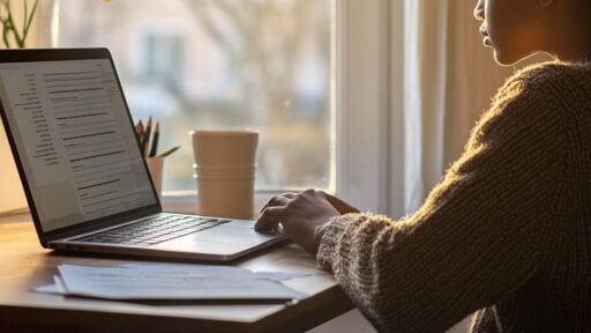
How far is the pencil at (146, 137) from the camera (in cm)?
175.1
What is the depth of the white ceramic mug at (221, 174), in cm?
162.6
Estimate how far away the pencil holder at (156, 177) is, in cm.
174.8
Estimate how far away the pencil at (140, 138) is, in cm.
174.2
